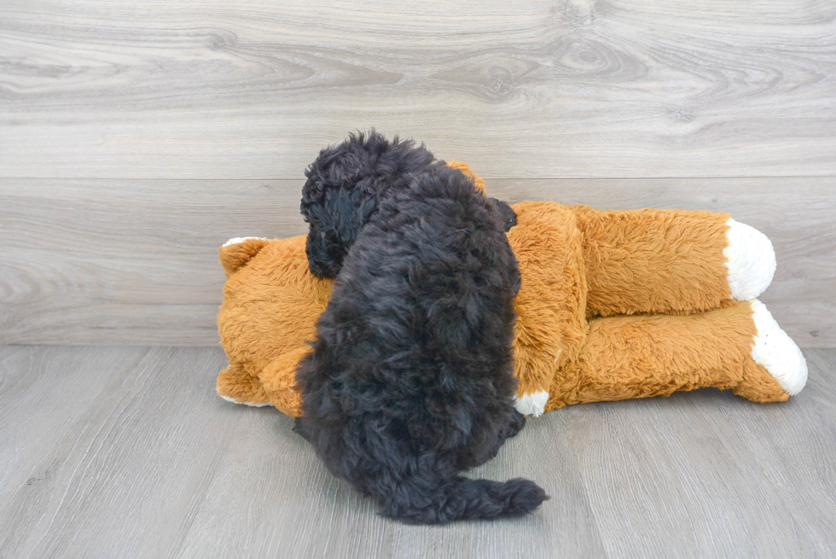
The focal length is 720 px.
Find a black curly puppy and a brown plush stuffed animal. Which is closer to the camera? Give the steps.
Black curly puppy: at (416, 347), depth ≈ 56.7 cm
Brown plush stuffed animal: at (562, 303), depth ≈ 69.1 cm
Comparison: 56.7 < 69.1
Answer: black curly puppy
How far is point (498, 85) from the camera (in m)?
0.786
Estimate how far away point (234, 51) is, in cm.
78.7
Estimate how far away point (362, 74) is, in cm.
78.7
